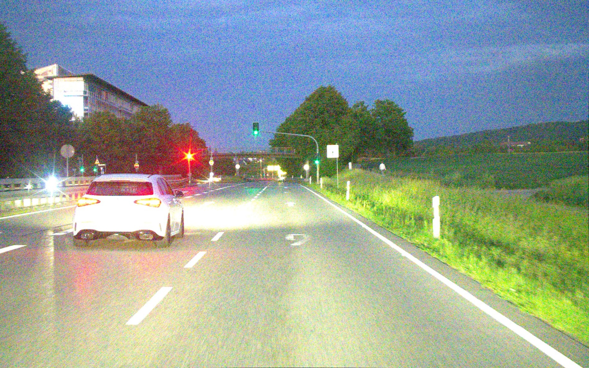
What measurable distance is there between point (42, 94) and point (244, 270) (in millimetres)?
59717

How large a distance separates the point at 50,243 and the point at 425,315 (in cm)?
1175

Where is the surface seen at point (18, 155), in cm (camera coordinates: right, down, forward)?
(-2055, -188, 7881)

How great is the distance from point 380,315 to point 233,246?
33.3 ft

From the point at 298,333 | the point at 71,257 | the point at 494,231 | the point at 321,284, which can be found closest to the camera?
the point at 298,333

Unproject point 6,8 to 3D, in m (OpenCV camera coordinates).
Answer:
(-20.05, -11.99, 73.65)

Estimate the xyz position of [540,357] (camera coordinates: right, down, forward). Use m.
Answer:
(2.04, 1.45, 8.66)

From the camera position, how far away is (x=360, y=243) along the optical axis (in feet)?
70.9

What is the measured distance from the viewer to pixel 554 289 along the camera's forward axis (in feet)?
42.6

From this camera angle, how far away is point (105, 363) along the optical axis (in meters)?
8.30

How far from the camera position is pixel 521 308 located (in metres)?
11.7

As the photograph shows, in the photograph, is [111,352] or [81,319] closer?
[111,352]

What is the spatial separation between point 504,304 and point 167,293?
406cm

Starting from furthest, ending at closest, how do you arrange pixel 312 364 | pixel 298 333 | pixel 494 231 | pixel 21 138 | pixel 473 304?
pixel 21 138
pixel 494 231
pixel 473 304
pixel 298 333
pixel 312 364

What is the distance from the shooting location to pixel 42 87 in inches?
2868

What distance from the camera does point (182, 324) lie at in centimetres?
1033

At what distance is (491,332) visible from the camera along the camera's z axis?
9.91 metres

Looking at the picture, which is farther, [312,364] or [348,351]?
[348,351]

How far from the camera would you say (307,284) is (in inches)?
552

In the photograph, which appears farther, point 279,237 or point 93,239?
point 279,237

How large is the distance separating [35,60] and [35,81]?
15.3 feet

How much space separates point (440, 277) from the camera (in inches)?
592

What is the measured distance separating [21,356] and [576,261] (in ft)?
39.6
